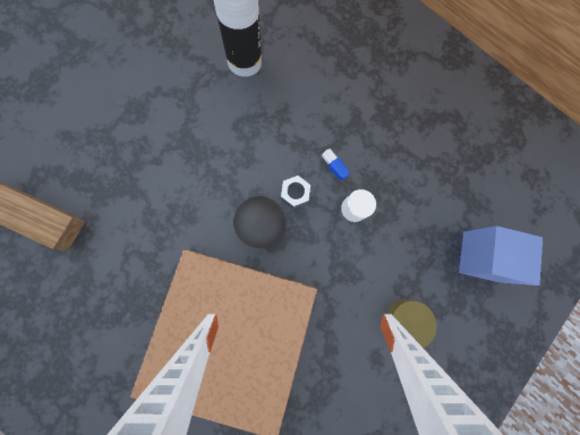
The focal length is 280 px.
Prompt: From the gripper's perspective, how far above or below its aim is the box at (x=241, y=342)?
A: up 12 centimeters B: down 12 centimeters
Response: B

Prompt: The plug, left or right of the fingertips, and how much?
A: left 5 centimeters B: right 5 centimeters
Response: B

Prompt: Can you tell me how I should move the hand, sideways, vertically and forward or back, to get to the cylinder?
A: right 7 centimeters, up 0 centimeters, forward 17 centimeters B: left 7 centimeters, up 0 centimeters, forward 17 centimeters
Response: A

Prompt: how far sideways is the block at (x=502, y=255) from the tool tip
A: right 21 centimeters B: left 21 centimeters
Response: A

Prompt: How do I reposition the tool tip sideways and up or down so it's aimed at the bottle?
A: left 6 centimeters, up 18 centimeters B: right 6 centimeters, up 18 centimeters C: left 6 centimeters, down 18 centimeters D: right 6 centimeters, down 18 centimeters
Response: A

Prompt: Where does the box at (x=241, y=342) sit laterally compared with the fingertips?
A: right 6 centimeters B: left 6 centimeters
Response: B

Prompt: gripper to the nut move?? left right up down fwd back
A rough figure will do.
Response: right 1 centimeter, up 2 centimeters, forward 21 centimeters

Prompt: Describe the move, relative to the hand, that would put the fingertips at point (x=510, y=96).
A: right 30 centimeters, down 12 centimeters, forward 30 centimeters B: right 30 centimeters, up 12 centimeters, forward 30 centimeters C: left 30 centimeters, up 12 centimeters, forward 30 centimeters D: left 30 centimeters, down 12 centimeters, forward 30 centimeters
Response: B

